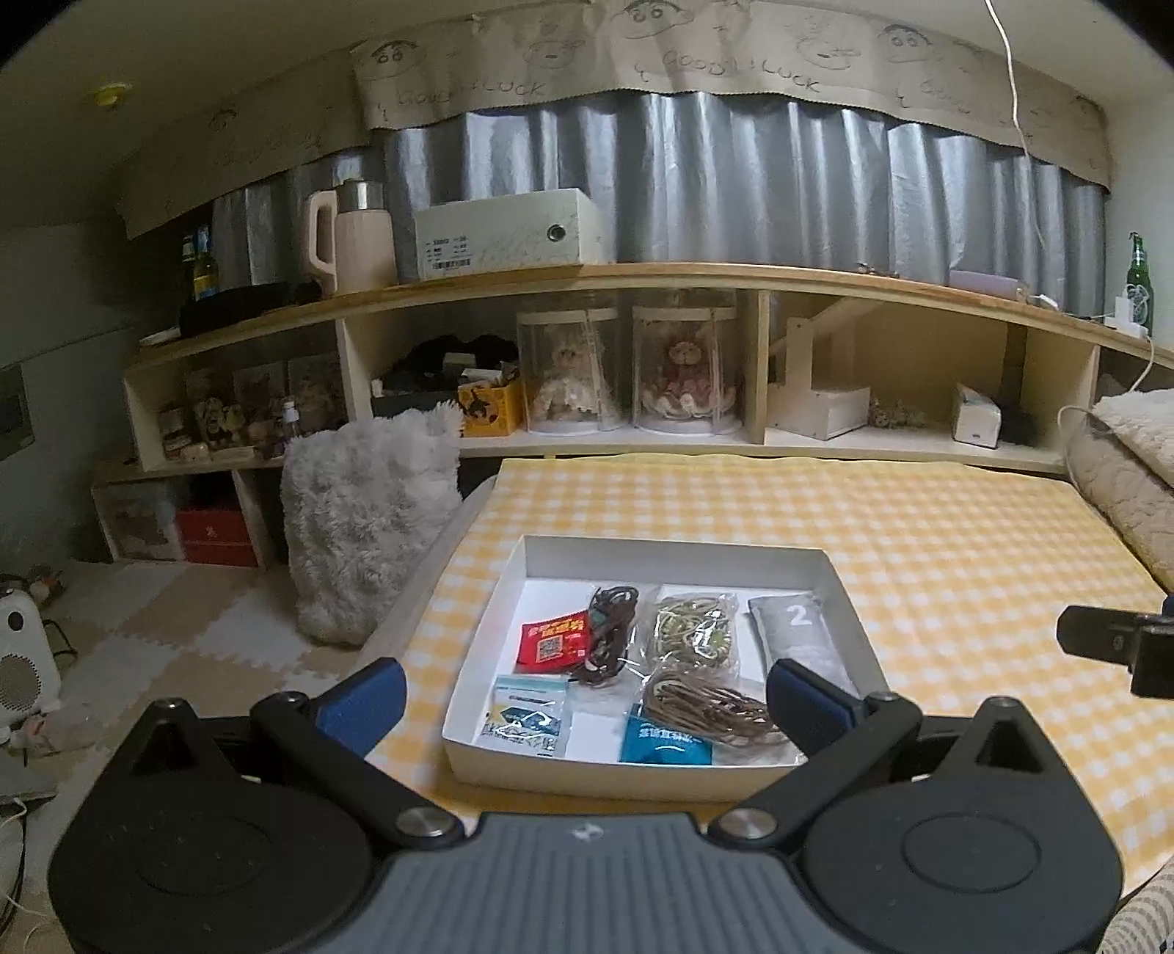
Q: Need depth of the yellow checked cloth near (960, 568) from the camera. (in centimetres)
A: 56.2 centimetres
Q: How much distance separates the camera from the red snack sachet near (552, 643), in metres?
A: 0.473 metres
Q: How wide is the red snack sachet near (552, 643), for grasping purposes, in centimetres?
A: 6.5 centimetres
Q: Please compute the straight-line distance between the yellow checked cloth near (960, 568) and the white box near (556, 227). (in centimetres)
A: 71.7 centimetres
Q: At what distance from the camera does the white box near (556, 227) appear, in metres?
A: 0.704 metres
